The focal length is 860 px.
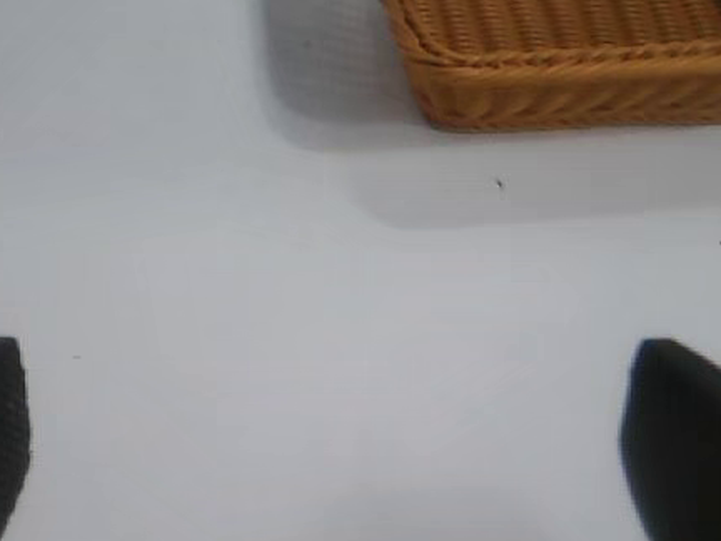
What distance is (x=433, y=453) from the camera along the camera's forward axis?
0.346 meters

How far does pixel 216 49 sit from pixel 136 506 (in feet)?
0.792

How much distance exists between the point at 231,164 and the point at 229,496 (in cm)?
15.9

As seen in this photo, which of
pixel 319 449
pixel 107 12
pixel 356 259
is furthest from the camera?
pixel 107 12

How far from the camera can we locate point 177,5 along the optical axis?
46.7 cm

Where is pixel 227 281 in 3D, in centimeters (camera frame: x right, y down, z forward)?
(-5.8, 0.5, 37.7)

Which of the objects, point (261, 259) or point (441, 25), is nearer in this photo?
point (261, 259)

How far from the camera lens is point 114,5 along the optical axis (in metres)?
0.462

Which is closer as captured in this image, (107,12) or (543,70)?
(543,70)

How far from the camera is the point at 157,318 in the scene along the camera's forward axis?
364 mm

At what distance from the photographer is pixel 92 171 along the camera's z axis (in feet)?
1.314

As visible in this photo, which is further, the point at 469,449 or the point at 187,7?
the point at 187,7

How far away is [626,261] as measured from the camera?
1.324 feet

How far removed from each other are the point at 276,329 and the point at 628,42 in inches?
10.23

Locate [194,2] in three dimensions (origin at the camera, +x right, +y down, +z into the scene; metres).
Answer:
(-0.093, -0.149, 0.469)

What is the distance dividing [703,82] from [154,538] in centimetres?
30.7

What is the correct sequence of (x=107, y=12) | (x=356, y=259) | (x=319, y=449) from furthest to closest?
(x=107, y=12)
(x=356, y=259)
(x=319, y=449)

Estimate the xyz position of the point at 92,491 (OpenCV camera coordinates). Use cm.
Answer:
(-9.9, 8.2, 32.5)

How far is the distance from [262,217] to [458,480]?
144 mm

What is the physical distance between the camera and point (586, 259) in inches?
15.81

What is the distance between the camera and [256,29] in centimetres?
46.5

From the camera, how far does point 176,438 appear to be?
0.339 m

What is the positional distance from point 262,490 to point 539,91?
20.7 cm
